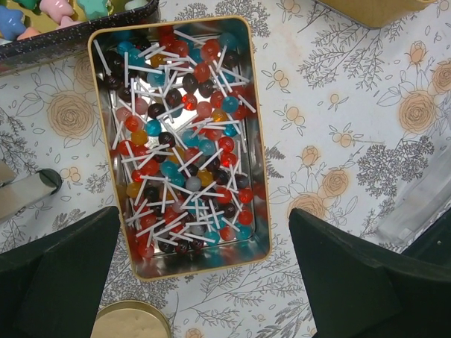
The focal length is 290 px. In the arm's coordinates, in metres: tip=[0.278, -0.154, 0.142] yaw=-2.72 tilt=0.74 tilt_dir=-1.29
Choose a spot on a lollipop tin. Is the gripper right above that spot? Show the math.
Lollipop tin: at (175, 82)
Where the gripper would land: (190, 182)
Offset right in the image ≈ -0.012 m
Offset up in the image ≈ 0.082 m
Image right, in the arm's axes = (cos(yaw), sin(yaw)) = (cos(-2.72), sin(-2.72)) = (-0.912, -0.409)
Image up, in the arm's axes = (-sin(yaw), cos(yaw)) = (0.409, -0.912)
Move = offset right × image right + offset up × image up = -0.012 × (-0.912, -0.409) + 0.082 × (0.409, -0.912) = (0.044, -0.070) m
Target = tip + move = (0.278, -0.154) + (0.044, -0.070) = (0.322, -0.224) m
Distance to move = √(0.044² + (-0.070)²) = 0.083 m
Lined up (within 0.02 m)? 0.083 ≥ 0.02, so no
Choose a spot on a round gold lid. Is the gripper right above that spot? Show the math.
Round gold lid: at (130, 327)
Where the gripper would land: (190, 182)
Offset right in the image ≈ -0.057 m
Offset up in the image ≈ -0.145 m
Image right, in the arm's axes = (cos(yaw), sin(yaw)) = (cos(-2.72), sin(-2.72)) = (-0.912, -0.409)
Image up, in the arm's axes = (-sin(yaw), cos(yaw)) = (0.409, -0.912)
Move = offset right × image right + offset up × image up = -0.057 × (-0.912, -0.409) + (-0.145) × (0.409, -0.912) = (-0.007, 0.156) m
Target = tip + move = (0.278, -0.154) + (-0.007, 0.156) = (0.271, 0.002) m
Distance to move = √((-0.007)² + 0.156²) = 0.156 m
Lined up (within 0.02 m)? 0.156 ≥ 0.02, so no
